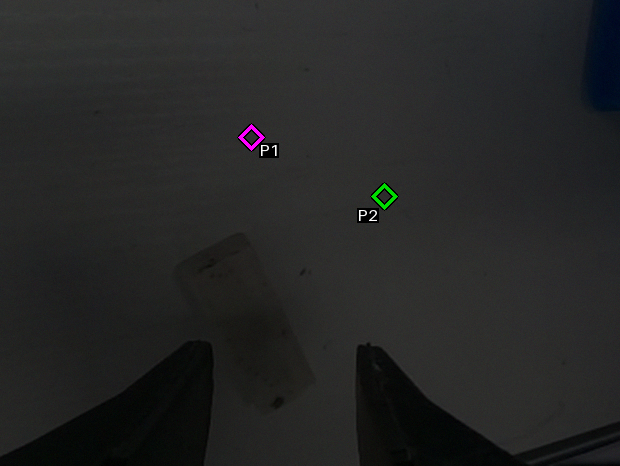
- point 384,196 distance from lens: 21 centimeters
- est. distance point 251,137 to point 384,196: 5 centimeters
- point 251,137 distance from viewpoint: 18 centimeters
